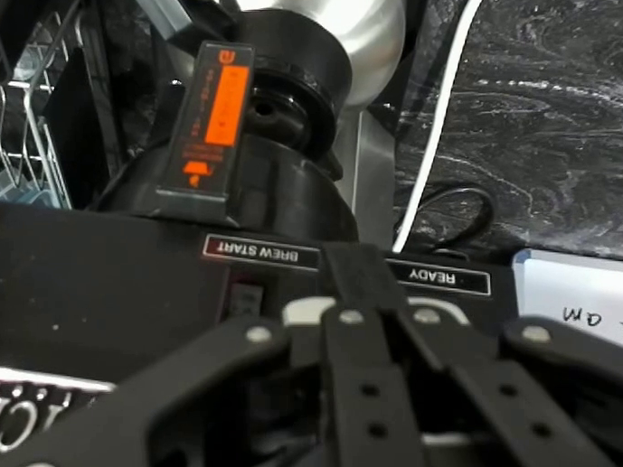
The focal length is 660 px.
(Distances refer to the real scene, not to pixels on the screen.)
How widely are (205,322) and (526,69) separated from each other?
0.474 metres

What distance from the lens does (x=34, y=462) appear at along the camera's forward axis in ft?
0.279

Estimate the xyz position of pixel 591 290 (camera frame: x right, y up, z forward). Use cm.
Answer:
(30.9, -6.3, 78.9)

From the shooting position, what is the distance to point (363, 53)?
427 mm

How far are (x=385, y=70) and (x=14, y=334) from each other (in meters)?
0.328

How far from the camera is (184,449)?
10.1cm

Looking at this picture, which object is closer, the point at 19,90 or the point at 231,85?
the point at 231,85

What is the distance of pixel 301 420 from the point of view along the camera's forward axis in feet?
0.417

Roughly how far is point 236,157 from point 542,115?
1.552ft

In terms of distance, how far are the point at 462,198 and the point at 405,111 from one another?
14.3 cm

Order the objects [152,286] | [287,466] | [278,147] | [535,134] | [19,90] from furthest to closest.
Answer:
1. [535,134]
2. [19,90]
3. [278,147]
4. [152,286]
5. [287,466]

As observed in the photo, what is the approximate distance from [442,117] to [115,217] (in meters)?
0.444

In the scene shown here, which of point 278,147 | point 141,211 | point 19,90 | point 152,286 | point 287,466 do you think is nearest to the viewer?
point 287,466

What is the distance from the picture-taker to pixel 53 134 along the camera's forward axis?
486 mm

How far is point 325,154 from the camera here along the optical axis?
1.385ft

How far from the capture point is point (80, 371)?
18.7cm

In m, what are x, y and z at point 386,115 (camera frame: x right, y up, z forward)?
(0.063, 0.102, 0.580)

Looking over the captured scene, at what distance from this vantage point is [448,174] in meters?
0.707

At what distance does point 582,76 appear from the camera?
593 millimetres

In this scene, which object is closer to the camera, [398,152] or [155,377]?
[155,377]

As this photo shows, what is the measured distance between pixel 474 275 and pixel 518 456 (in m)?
0.138

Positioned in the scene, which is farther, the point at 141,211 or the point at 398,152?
the point at 398,152

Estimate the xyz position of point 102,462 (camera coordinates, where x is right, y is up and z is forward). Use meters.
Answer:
(-0.028, -0.031, 0.087)
